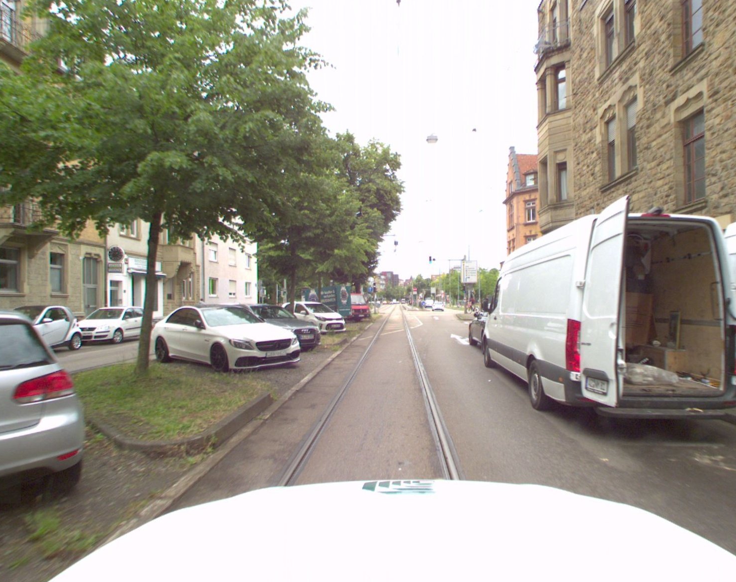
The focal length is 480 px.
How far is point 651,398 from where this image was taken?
5081 mm

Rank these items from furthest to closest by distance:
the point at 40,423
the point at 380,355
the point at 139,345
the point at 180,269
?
the point at 180,269 > the point at 380,355 > the point at 139,345 > the point at 40,423

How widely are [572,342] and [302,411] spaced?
3641 mm

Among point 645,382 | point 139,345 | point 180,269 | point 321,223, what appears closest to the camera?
point 645,382

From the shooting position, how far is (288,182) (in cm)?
869

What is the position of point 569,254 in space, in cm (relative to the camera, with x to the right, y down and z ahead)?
(246, -44, 571)

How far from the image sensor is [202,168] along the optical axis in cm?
654

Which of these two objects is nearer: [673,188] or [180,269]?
[673,188]

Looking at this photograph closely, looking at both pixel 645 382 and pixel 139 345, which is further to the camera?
pixel 139 345

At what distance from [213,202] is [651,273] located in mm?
6904

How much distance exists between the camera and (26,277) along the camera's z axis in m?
20.5

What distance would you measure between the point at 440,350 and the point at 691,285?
9.01 metres

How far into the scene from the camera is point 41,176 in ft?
24.7

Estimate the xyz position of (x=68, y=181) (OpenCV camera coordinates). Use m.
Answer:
(-4.98, -1.80, 8.40)

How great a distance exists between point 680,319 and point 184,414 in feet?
20.4

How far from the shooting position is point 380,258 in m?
33.9

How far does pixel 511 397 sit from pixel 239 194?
208 inches

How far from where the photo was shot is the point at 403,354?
44.2 ft

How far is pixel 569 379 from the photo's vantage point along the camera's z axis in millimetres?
5409

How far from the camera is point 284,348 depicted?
34.8 ft

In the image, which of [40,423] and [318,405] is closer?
[40,423]

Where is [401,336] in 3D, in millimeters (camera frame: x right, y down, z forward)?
(1500, 1929, 20529)

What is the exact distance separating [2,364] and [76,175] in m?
4.97
